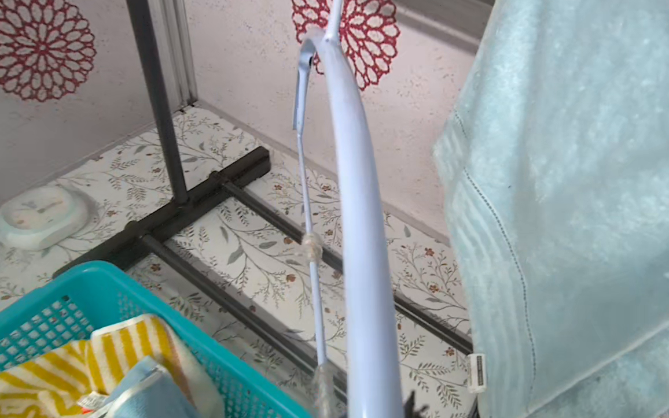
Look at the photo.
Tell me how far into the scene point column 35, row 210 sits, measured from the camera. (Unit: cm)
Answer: It's roughly 66.3 cm from the lens.
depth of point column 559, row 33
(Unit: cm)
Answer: 24.6 cm from the camera.
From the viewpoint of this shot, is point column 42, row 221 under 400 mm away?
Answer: No.
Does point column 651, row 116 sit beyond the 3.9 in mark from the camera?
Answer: Yes.
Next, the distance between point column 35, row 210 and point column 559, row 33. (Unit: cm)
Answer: roughly 74.5 cm
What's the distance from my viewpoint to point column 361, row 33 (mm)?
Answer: Looks like 646 mm.
